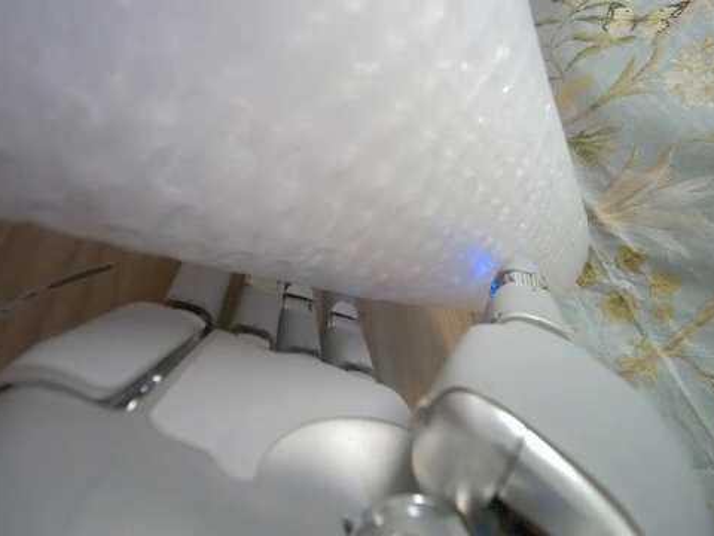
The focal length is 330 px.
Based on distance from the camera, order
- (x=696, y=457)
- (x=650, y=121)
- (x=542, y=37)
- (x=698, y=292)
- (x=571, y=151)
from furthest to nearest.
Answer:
(x=542, y=37) > (x=571, y=151) > (x=650, y=121) > (x=698, y=292) > (x=696, y=457)

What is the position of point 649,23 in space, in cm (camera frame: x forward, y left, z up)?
(46.9, -37.3, 29.0)

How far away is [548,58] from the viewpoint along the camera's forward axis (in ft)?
1.750

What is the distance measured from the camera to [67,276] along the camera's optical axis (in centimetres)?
10.8

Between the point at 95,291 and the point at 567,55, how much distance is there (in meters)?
0.632

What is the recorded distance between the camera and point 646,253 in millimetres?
399

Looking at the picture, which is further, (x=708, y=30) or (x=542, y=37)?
(x=542, y=37)

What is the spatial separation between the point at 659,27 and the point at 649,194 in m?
0.214

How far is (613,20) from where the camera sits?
0.493m

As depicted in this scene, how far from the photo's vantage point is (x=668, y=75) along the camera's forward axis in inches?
17.04

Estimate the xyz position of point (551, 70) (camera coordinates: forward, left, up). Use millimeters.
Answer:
(523, -283, 268)

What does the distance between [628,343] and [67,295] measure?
48.7 cm

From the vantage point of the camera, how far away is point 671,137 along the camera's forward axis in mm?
407

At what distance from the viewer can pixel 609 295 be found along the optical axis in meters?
0.411

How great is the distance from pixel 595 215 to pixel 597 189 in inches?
1.20

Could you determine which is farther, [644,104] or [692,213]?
[644,104]

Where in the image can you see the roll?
[220,119]

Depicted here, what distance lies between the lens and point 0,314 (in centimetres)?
8.8
